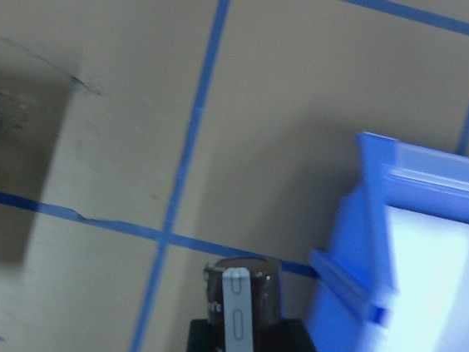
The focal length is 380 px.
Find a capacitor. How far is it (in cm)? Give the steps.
Pixel: (242, 285)
Edges: (210, 329), (277, 327)
Span in the image = sqrt((277 - 210)^2 + (329 - 327)^2) = 67 px
Physical span: about 2.4 cm
Depth = focal length * physical span / span in the image = 380 * 2.4 / 67 = 13.6 cm
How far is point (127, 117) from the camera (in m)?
0.332
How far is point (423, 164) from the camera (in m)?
0.293
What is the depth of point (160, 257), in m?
0.345
